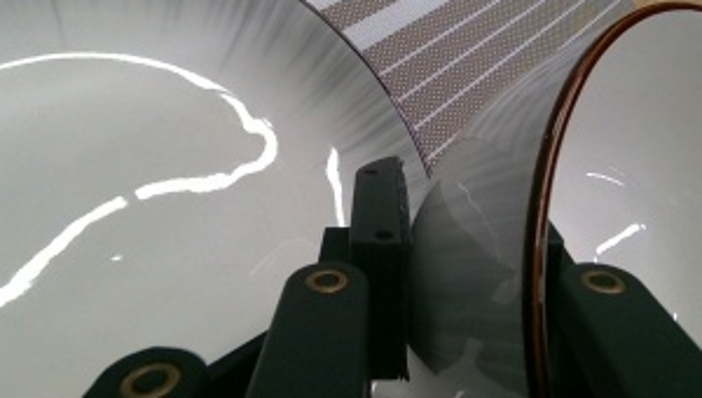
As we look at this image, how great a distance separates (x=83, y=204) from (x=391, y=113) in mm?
94

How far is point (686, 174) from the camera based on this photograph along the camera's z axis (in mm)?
162

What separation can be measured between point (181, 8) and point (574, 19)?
204 millimetres

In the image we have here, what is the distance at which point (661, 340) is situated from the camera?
0.059 m

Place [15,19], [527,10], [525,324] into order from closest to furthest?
[525,324]
[15,19]
[527,10]

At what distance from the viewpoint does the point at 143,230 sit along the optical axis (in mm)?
153

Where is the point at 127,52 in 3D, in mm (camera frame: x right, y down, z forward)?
(-68, -45, 158)

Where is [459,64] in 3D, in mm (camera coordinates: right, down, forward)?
(48, -60, 220)

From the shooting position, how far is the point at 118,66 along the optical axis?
157mm

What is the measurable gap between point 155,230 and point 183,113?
0.037 metres

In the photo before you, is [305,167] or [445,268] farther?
[305,167]

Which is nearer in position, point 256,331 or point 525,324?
point 525,324

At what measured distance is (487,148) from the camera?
0.086m

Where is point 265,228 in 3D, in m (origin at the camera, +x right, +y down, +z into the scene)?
(-0.026, 0.009, 0.163)

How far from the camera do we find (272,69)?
0.169 m

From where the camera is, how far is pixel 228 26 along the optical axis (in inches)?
6.49

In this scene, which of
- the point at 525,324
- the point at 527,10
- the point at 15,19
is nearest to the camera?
the point at 525,324

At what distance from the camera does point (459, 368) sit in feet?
0.257

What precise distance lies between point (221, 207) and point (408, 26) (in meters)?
0.114

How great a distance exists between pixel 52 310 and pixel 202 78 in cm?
7.9

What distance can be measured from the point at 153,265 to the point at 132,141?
0.124 feet

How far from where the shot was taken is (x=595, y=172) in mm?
166

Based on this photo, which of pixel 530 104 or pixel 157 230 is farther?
pixel 157 230
